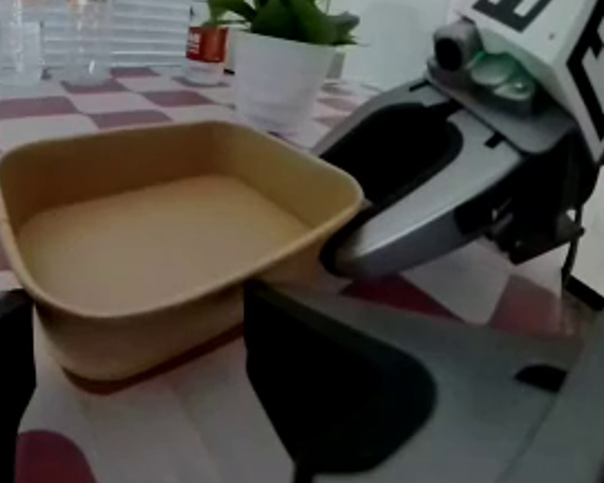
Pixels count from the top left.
am i right that the point at column 432, row 202 is further from camera than the point at column 155, row 316
Answer in JSON.
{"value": true}
what's the gap in depth from the point at column 345, row 206 to the point at column 135, row 3
Give it in inches. Answer in JSON.
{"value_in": 9.0}
In this picture, how far from the camera is the point at column 202, row 291 (inches)? Answer in JSON.
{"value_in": 4.4}
Determine whether the point at column 285, row 86 is located at a distance greater than 5.9in from the camera. Answer in JSON.
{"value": true}
Work out how far the point at column 213, row 200 is from the camera's viewpoint. Give it in inches. Answer in JSON.
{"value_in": 8.0}
Roughly how far is the point at column 202, row 291 from the point at column 213, row 200 in the actual scene (inches)? Answer in JSON.
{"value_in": 4.1}
How far apart, point to point, are the point at column 432, row 202 and the point at column 155, row 316 (inches)? Answer in JSON.
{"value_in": 4.6}
If you stretched a string from the point at column 345, row 206 straight to the point at column 285, row 86, how long would it be (inches)? Answer in JSON.
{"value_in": 7.3}
